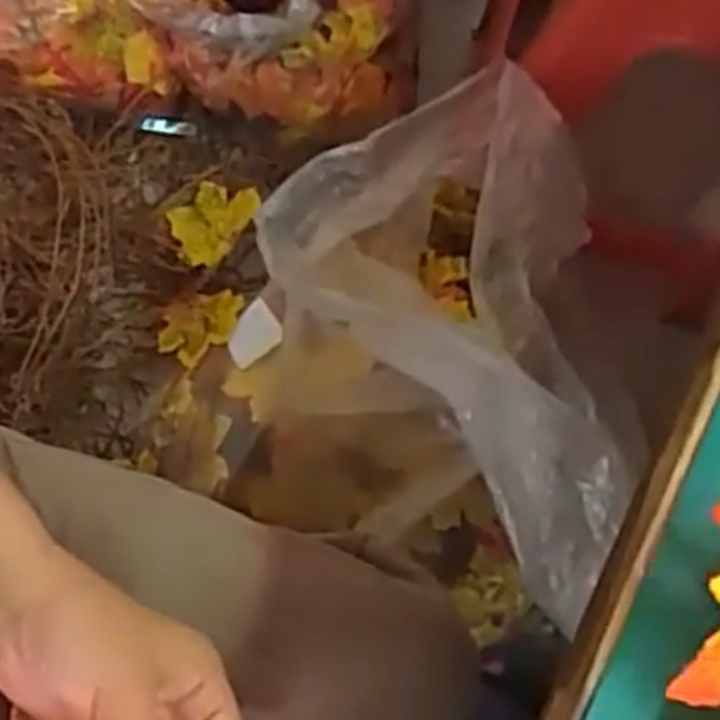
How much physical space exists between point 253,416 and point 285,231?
161 millimetres

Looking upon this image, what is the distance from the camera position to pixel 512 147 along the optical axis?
0.857 meters

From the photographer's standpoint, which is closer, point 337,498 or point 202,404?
point 337,498

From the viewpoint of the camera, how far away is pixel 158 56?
3.512ft

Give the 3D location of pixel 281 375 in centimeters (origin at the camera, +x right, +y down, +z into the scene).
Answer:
(-6.8, 1.3, 86.3)

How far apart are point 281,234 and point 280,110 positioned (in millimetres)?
209

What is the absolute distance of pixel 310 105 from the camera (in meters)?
1.034

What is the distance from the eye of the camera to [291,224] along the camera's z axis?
2.864ft

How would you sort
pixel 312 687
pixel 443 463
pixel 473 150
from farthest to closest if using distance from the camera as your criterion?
pixel 473 150, pixel 443 463, pixel 312 687

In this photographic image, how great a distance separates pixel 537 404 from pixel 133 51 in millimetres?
650

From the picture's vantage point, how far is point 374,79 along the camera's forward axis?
3.463 feet

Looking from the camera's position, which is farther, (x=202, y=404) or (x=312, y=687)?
(x=202, y=404)

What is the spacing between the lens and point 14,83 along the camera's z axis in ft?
3.477

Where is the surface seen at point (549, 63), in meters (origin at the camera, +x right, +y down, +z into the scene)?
(0.155, -0.250, 0.880)

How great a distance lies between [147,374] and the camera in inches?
42.90

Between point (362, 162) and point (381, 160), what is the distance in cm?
2.9

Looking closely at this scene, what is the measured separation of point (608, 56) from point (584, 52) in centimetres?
1.8

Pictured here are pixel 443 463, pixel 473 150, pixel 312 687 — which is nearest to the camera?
pixel 312 687

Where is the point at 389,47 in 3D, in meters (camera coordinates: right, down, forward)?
(0.028, -0.322, 1.057)

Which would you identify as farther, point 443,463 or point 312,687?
point 443,463

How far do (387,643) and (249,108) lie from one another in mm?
606

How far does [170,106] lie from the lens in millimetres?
1133

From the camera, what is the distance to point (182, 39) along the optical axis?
40.62 inches
